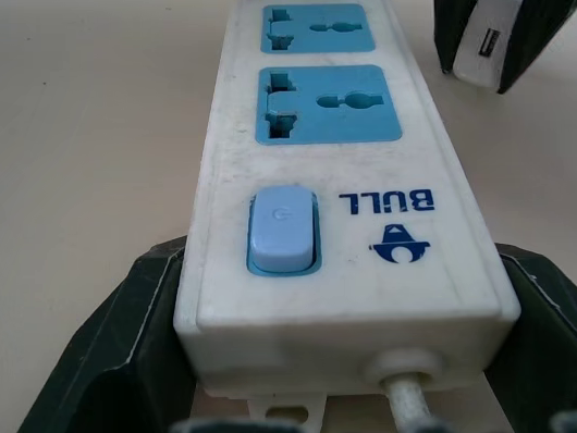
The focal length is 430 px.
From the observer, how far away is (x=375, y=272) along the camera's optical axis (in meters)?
0.068

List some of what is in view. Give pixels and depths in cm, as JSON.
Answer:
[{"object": "charger", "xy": [487, 28], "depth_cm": 16.8}, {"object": "power strip", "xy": [329, 166], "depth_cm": 8.2}]

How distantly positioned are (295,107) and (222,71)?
27 millimetres

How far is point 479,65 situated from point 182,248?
0.152 metres

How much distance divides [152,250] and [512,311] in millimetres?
61

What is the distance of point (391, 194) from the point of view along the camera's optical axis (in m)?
0.077

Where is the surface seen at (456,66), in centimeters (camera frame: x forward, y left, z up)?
(17.9, -7.2, 6.4)

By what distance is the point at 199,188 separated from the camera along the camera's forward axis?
0.269ft

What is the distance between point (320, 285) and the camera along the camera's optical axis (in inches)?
2.62

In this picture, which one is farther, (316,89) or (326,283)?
(316,89)

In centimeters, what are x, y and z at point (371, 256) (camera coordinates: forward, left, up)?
(7.0, -1.4, -0.6)

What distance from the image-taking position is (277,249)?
66 millimetres

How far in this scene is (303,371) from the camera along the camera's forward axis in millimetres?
72

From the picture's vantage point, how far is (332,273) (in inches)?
2.67

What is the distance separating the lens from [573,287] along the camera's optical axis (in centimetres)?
6.5

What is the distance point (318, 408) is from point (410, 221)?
41 mm

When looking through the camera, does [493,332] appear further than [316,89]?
No
